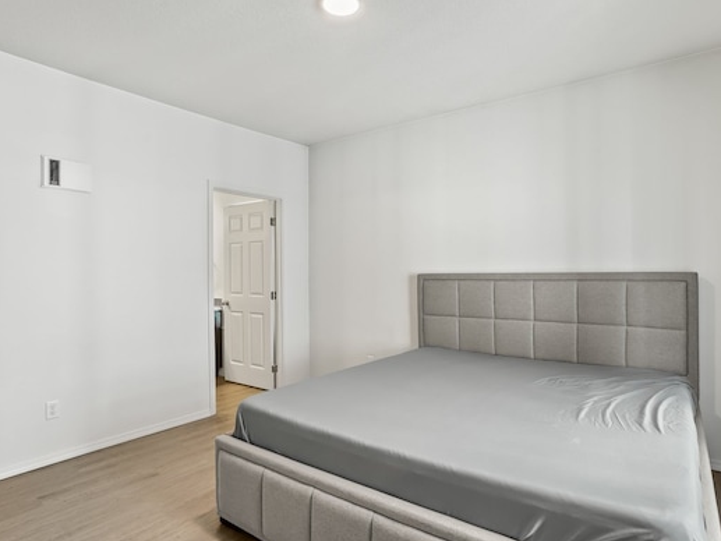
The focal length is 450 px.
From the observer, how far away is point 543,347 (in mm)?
3198

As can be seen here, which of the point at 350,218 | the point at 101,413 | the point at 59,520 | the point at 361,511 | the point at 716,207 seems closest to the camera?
the point at 361,511

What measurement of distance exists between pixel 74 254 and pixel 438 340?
2.73 metres

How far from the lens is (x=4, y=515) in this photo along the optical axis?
231 centimetres

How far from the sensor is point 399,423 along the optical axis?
1923mm

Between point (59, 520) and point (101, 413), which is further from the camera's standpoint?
point (101, 413)

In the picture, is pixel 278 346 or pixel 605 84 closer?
pixel 605 84

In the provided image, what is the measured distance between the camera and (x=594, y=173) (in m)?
3.11

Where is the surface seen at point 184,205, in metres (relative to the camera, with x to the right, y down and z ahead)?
(-1.42, -0.52, 3.69)

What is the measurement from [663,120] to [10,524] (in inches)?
168

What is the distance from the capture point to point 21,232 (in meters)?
2.80

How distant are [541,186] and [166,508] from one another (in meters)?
3.13

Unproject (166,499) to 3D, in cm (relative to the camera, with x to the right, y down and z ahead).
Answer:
(-104, 123, 245)

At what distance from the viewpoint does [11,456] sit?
9.01ft

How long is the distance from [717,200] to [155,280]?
3.83 meters

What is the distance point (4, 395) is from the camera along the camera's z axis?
2.72m

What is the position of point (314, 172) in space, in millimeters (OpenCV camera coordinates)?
(-480, -1026, 4757)

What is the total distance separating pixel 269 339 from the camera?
4.63 metres

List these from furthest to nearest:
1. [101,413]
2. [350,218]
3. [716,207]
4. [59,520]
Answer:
[350,218] → [101,413] → [716,207] → [59,520]

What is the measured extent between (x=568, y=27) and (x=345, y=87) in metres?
1.47

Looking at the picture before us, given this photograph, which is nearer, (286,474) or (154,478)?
(286,474)

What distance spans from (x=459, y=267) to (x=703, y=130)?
1.81m

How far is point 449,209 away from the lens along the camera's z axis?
3788mm
